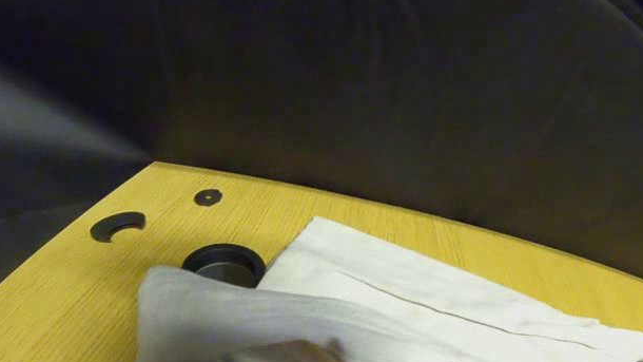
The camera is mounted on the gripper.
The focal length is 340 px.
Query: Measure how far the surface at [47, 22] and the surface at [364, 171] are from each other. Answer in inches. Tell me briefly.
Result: Roughly 11.5 inches in a straight line.
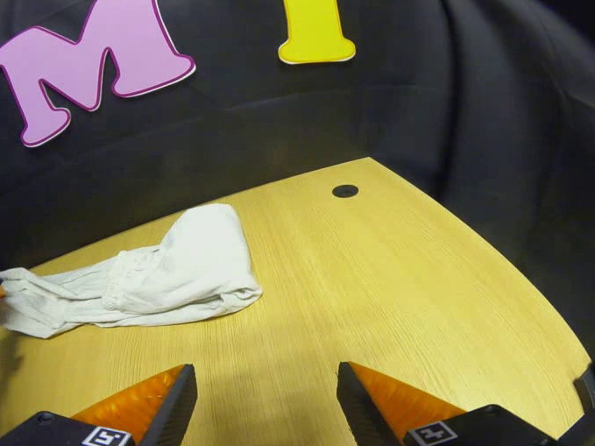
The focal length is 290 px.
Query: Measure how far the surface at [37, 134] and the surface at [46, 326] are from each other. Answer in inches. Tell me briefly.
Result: Roughly 18.4 inches in a straight line.
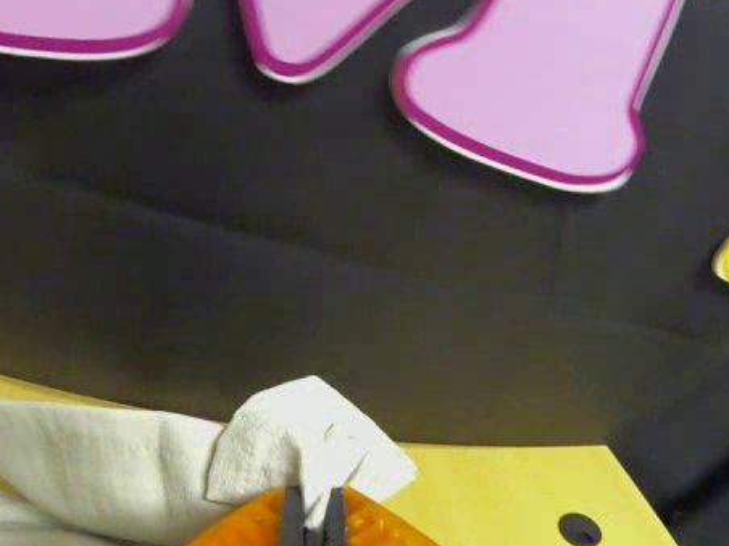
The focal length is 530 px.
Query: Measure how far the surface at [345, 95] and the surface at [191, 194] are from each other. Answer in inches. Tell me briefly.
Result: Roughly 3.4 inches in a straight line.
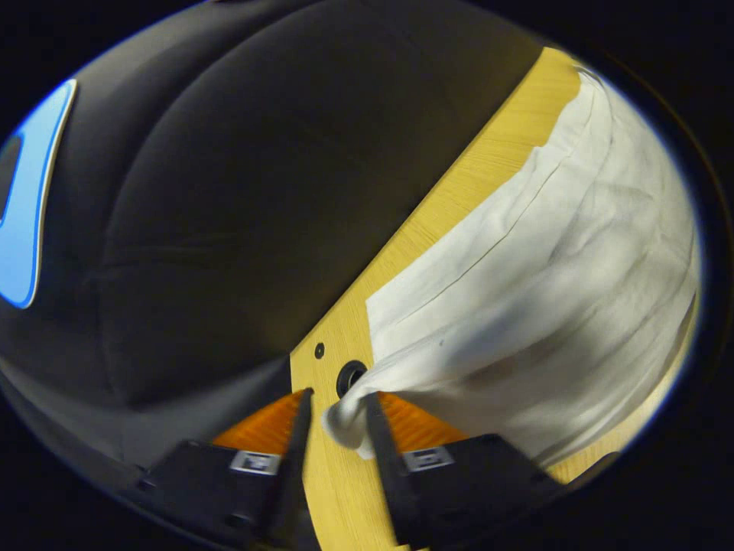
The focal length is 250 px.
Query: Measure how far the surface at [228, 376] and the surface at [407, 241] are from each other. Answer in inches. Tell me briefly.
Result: Roughly 13.8 inches in a straight line.
